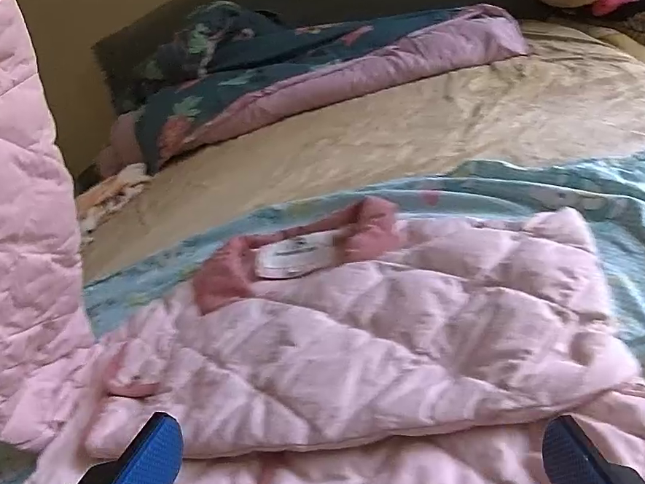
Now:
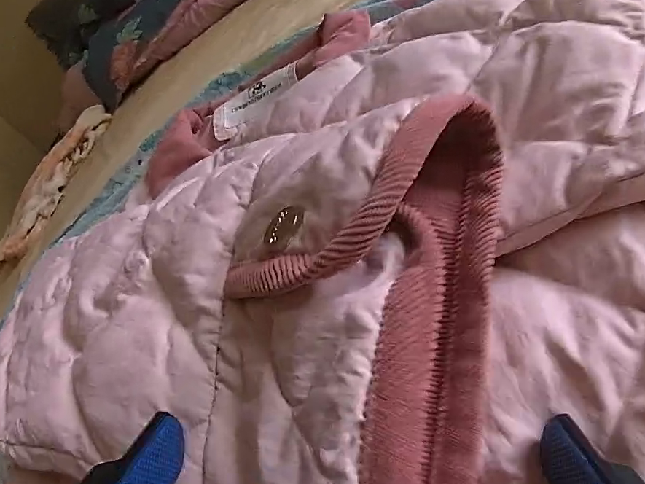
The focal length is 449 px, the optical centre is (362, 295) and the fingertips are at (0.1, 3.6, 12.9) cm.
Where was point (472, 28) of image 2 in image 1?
[460, 274]
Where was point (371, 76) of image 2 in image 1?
[386, 291]
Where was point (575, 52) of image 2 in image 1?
[514, 320]
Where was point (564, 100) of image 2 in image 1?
[493, 355]
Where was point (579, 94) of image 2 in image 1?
[503, 353]
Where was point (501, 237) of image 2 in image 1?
[431, 427]
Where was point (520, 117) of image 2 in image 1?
[465, 359]
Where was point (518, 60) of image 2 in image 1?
[477, 316]
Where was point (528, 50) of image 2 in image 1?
[486, 310]
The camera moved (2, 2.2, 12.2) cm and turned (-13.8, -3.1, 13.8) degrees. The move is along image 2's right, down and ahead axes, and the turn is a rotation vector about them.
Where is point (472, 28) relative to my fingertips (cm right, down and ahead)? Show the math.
Same point in image 1: (460, 274)
Lens distortion: too large to triangulate
Depth by eye ≈ 19.3 cm
Right of the camera ≈ 5.6 cm
Down from the camera ≈ -13.6 cm
Offset = (right, down, depth) - fingertips = (5.6, -13.6, 19.3) - (0.1, 3.6, 12.9) = (5.5, -17.2, 6.4) cm
Would closing now pinch that exact spot? no
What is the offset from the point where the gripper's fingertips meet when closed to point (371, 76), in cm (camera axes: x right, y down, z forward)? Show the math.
Same point in image 1: (386, 291)
Lens distortion: too large to triangulate
Depth by eye ≈ 21.0 cm
Right of the camera ≈ 0.4 cm
Down from the camera ≈ -11.2 cm
Offset = (right, down, depth) - fingertips = (0.4, -11.2, 21.0) - (0.1, 3.6, 12.9) = (0.3, -14.8, 8.1) cm
Would closing now pinch that exact spot? no
